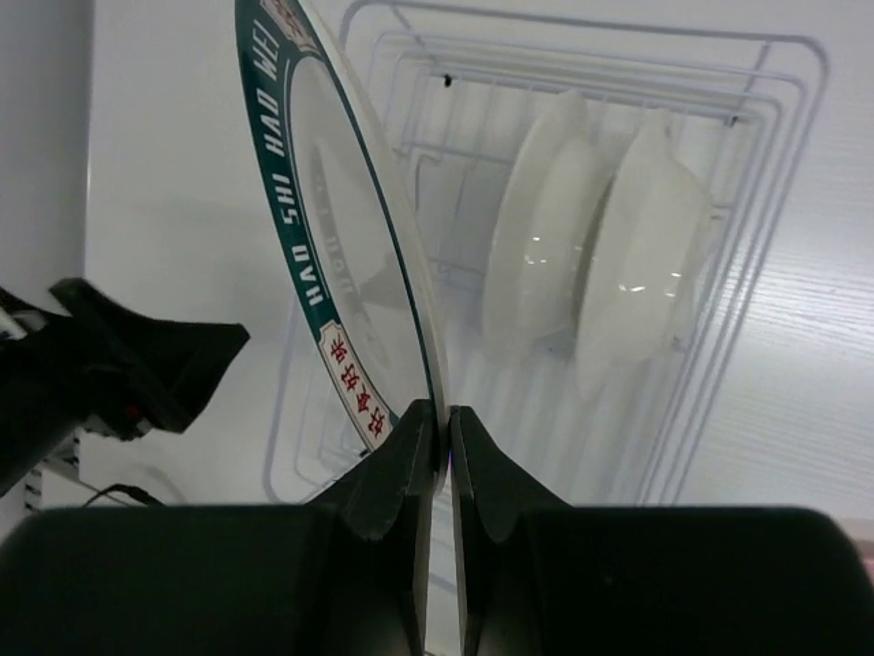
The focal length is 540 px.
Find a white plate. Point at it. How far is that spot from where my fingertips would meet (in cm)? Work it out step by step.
Where the fingertips would meet: at (436, 413), depth ≈ 14.9 cm
White plate: at (560, 176), depth ≈ 29.2 cm
Forward = object depth - fingertip depth = 29.2 - 14.9 = 14.3 cm
Right of the fingertips ≈ 6.4 cm
Down from the fingertips ≈ -10.7 cm
Distance = sqrt(forward^2 + right^2 + down^2) = sqrt(14.3^2 + 6.4^2 + (-10.7)^2) = 19.0 cm
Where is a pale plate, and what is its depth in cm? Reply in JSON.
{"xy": [344, 219], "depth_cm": 20.9}
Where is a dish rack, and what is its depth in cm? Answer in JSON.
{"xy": [459, 78], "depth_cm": 46.1}
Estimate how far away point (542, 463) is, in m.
0.47
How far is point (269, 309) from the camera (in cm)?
57.0
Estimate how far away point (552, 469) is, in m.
0.47
